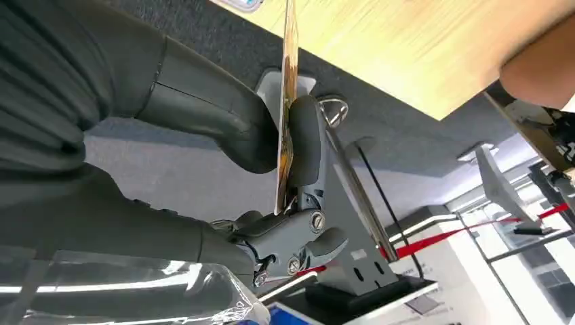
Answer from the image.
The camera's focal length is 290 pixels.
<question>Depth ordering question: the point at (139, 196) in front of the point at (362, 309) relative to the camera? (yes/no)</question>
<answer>No.</answer>
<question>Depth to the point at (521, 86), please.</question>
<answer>45 cm.</answer>
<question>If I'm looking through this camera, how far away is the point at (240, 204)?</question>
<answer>230 cm.</answer>
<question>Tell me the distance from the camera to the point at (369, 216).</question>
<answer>137 cm.</answer>
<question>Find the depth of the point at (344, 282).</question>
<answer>94 cm.</answer>
